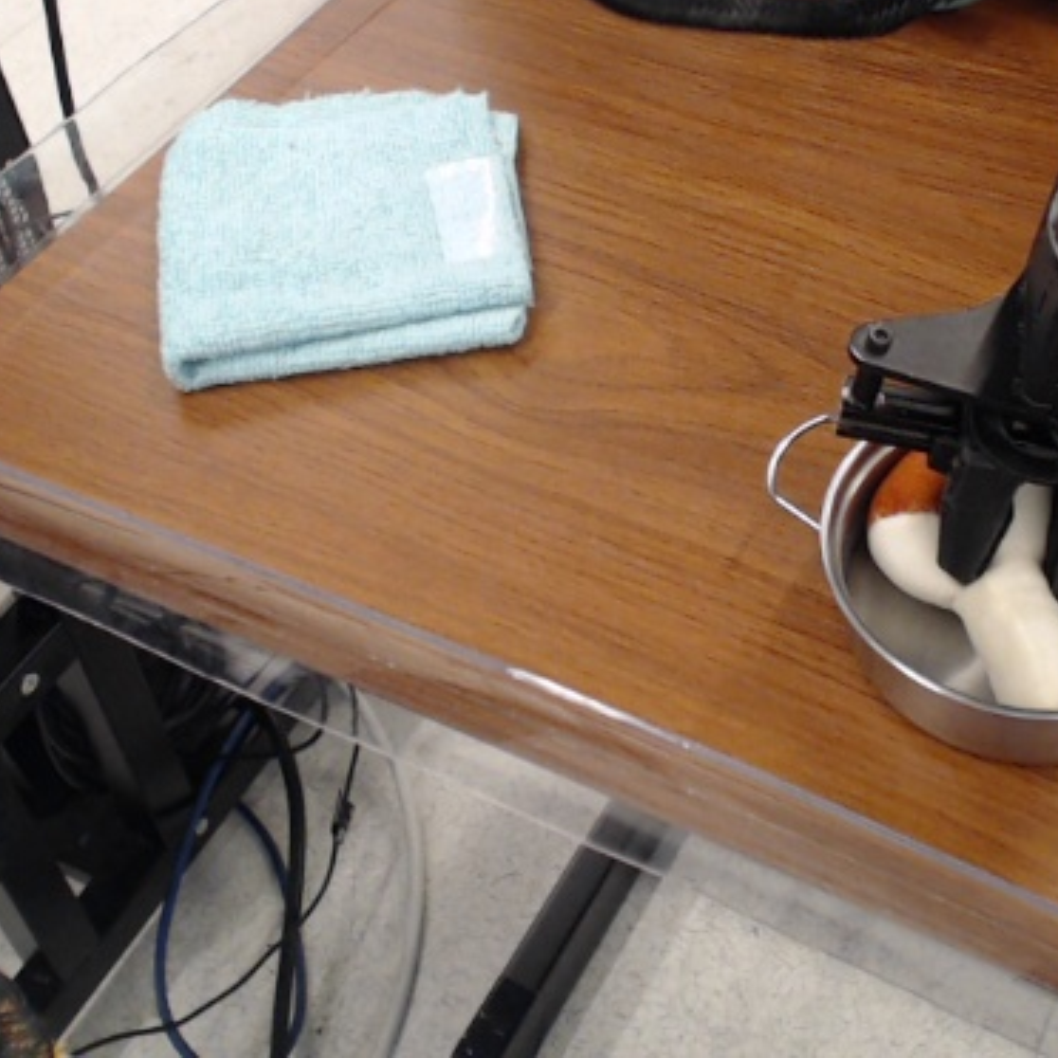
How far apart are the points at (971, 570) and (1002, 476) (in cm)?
3.9
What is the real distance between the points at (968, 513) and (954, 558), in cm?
2.0
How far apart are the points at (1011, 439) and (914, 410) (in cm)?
2.2
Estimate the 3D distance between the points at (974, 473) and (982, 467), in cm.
0.3
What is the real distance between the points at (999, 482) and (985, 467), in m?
0.005
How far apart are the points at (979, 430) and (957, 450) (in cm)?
1.0
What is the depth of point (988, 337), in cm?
37.2
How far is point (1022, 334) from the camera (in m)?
0.374
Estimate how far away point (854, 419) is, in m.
0.379
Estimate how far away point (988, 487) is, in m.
0.376
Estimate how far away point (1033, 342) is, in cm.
35.9
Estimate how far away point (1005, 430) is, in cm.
37.4
